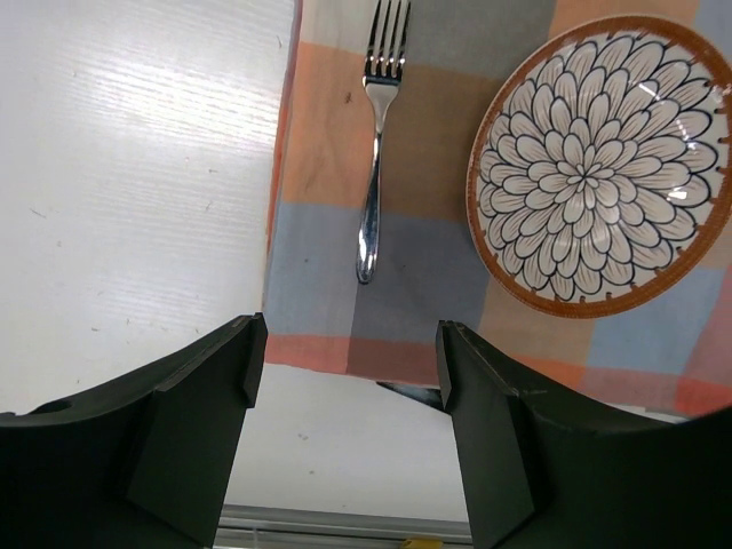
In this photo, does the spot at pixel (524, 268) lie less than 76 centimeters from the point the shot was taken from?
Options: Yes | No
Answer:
Yes
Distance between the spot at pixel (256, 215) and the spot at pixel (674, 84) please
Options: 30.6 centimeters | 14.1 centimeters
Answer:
30.6 centimeters
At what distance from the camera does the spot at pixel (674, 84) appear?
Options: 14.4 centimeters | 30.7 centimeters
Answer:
30.7 centimeters
